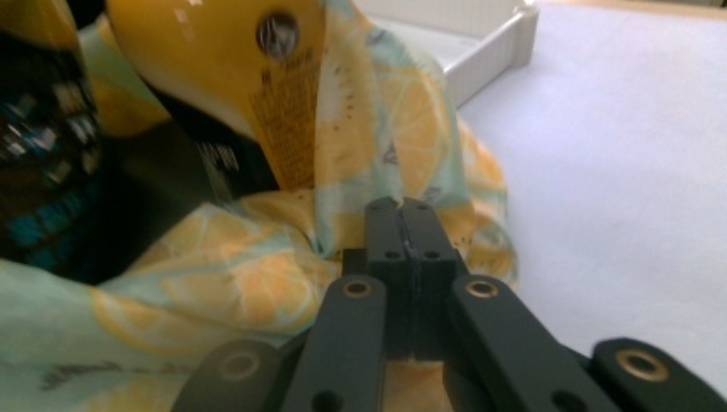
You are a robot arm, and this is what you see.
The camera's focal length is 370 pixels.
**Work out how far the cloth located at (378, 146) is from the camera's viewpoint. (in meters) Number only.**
0.111

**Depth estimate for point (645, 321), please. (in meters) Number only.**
0.140

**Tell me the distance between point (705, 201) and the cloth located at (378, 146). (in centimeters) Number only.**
16.3

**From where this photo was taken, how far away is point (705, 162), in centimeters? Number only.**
18.4

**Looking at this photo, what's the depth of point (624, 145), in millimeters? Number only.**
201

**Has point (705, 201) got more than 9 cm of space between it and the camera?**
Yes

